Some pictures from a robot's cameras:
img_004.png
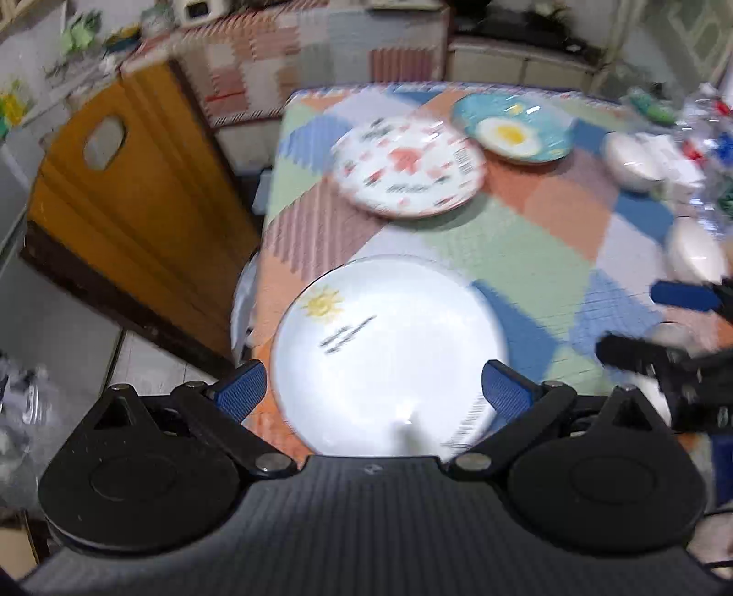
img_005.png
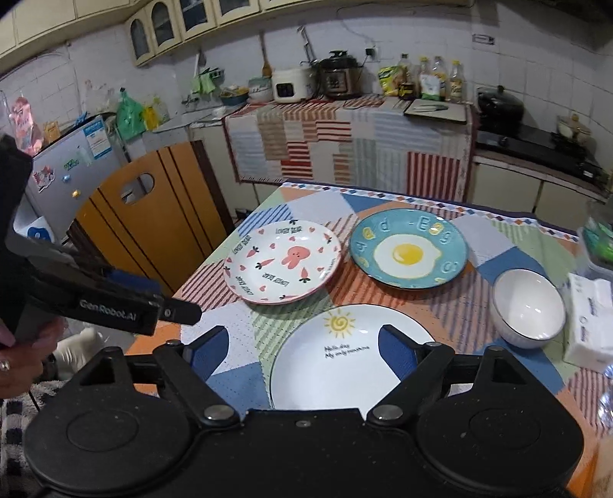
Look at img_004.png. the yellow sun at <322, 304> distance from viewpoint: 0.325 m
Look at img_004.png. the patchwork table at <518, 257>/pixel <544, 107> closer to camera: the patchwork table at <518, 257>
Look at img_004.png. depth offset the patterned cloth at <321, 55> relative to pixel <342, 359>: 0.787 m
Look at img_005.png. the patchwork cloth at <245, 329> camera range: 0.414 m
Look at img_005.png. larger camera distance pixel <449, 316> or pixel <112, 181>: pixel <112, 181>
